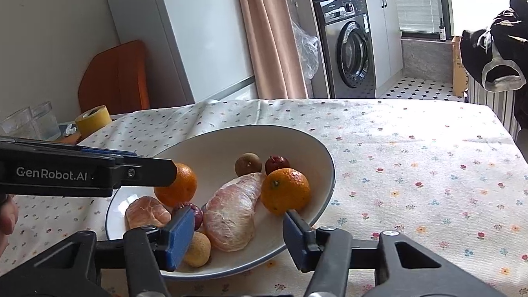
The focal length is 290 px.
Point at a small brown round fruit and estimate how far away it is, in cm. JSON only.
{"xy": [249, 164], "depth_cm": 29.0}
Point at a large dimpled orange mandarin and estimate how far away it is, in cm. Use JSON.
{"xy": [286, 189], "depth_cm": 23.1}
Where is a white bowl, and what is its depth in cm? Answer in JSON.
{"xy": [212, 153], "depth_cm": 33.0}
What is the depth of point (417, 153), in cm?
26.5
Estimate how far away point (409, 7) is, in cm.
212.3
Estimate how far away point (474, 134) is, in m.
0.259
